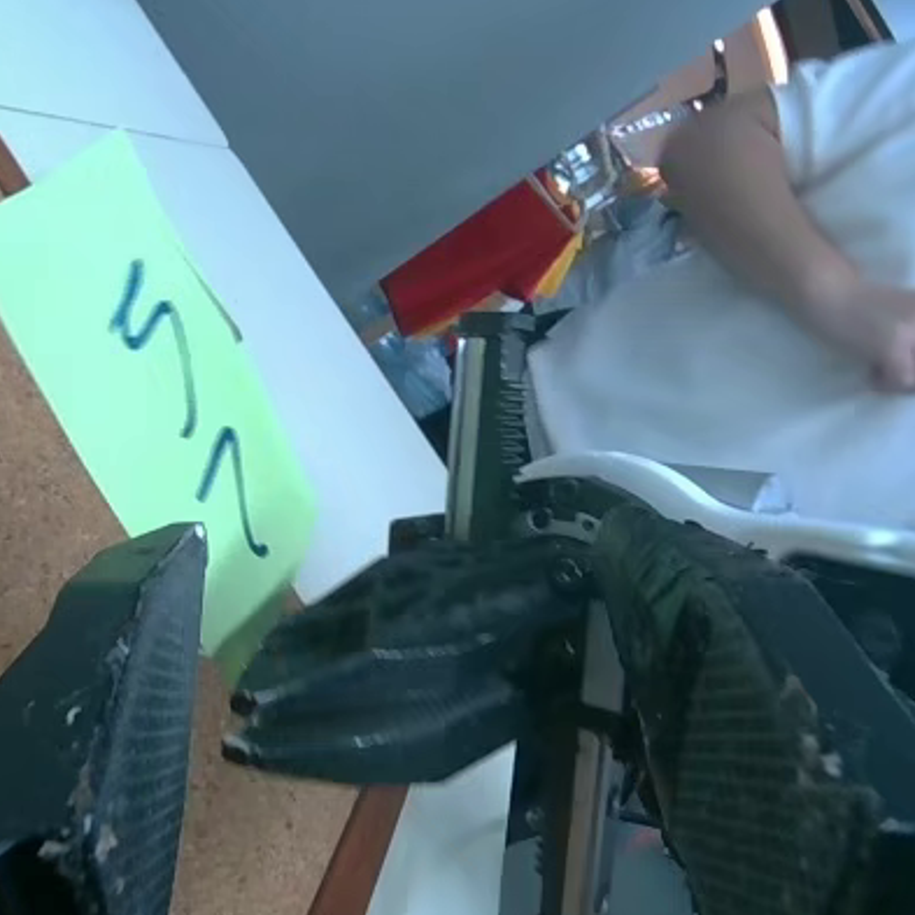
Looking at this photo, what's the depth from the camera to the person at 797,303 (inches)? 31.2 in
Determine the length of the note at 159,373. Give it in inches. 2.8 in
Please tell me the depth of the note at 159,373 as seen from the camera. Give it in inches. 5.2 in
